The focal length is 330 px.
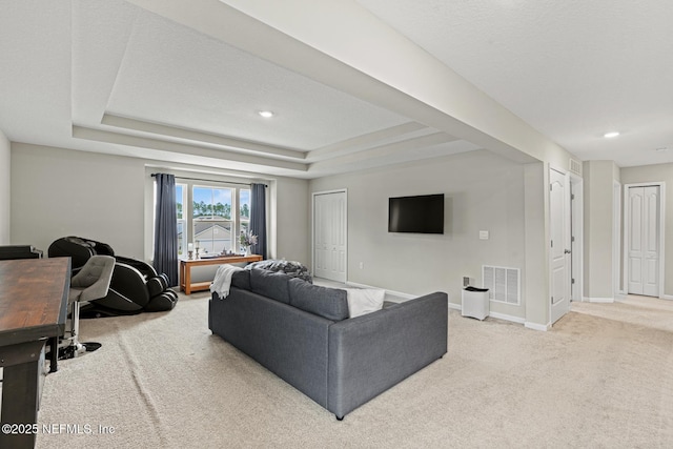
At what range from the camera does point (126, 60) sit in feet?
8.33

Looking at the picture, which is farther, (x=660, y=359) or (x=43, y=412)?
(x=660, y=359)

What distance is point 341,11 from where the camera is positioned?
1616 millimetres

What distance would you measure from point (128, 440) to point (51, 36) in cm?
240

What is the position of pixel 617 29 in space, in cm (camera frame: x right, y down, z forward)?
(163, -113, 189)

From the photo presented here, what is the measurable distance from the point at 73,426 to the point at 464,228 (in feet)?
15.5

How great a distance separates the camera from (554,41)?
202cm

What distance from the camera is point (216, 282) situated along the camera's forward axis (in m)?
3.54

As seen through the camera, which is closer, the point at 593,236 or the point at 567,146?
the point at 567,146

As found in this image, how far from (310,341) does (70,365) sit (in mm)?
2277

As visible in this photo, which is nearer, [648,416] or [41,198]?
[648,416]

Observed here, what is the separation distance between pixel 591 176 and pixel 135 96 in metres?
6.67

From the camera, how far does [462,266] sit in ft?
16.1

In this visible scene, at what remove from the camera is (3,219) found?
3969 millimetres

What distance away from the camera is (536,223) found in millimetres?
4004

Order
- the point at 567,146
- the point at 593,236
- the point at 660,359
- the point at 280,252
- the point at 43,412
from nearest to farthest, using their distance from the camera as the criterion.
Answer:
the point at 43,412 < the point at 660,359 < the point at 567,146 < the point at 593,236 < the point at 280,252

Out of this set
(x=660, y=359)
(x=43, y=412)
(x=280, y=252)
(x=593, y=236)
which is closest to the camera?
(x=43, y=412)

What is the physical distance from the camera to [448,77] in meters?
2.38

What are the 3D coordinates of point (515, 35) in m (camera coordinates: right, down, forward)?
(1.08, -1.14, 1.96)

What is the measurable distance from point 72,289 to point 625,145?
6847 millimetres

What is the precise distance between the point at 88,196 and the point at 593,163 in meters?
8.05

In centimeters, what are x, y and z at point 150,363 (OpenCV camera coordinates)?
(-169, 126, 296)

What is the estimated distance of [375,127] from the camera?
4.36m
